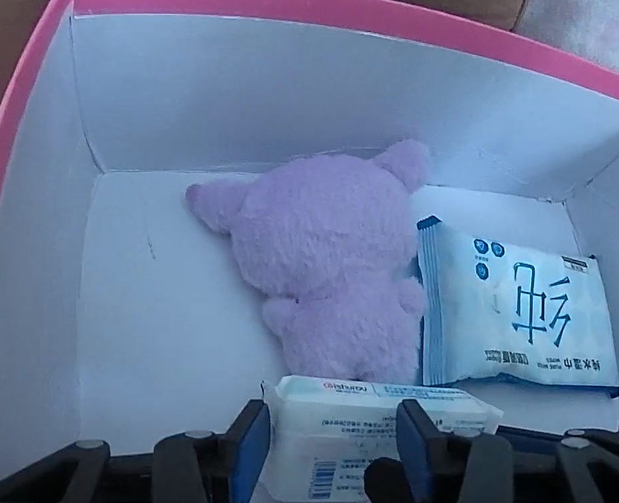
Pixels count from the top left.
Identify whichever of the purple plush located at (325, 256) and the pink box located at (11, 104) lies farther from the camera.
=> purple plush
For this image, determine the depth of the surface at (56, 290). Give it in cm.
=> 15.6
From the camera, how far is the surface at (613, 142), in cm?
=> 23.4
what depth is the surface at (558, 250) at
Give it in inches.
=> 10.7
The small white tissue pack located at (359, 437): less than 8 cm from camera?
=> No
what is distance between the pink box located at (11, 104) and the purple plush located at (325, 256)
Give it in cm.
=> 12.3
